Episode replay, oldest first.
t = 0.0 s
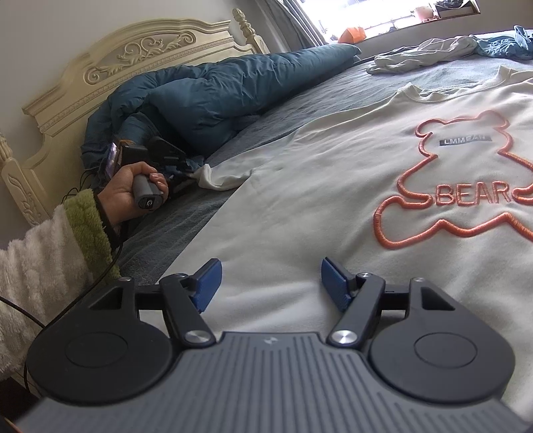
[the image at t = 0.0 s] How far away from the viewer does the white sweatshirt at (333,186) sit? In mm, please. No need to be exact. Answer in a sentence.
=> Along the camera's viewing axis, the white sweatshirt at (333,186) is 215 mm out.
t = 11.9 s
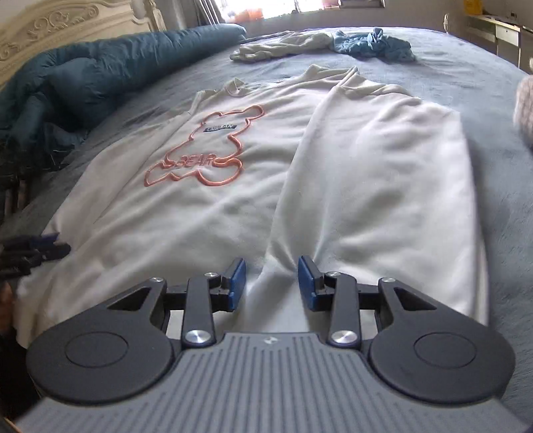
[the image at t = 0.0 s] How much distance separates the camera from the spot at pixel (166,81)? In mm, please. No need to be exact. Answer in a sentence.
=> The spot at pixel (166,81) appears at a camera distance of 929 mm.
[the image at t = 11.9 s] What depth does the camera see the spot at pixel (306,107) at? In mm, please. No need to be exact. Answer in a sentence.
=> The spot at pixel (306,107) has a depth from the camera of 304 mm.
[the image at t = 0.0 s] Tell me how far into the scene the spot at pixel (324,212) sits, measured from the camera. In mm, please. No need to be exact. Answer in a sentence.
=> The distance from the camera to the spot at pixel (324,212) is 191 mm.
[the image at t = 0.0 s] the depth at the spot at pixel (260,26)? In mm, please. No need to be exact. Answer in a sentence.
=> Relative to the camera, the spot at pixel (260,26) sits at a depth of 1709 mm.
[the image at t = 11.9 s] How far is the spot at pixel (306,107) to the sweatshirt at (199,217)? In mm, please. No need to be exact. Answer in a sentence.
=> The distance from the spot at pixel (306,107) to the sweatshirt at (199,217) is 202 mm.
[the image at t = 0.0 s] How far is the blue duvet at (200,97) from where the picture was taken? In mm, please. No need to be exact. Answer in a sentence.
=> The depth of the blue duvet at (200,97) is 720 mm.
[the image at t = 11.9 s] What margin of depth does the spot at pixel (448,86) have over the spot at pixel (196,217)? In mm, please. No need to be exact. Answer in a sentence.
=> From the viewpoint, the spot at pixel (448,86) is farther than the spot at pixel (196,217) by approximately 109 mm.
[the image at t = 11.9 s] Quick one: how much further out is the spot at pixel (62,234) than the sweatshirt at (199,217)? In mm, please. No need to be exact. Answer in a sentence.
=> The difference in camera distance, the spot at pixel (62,234) minus the sweatshirt at (199,217), is 38 mm.
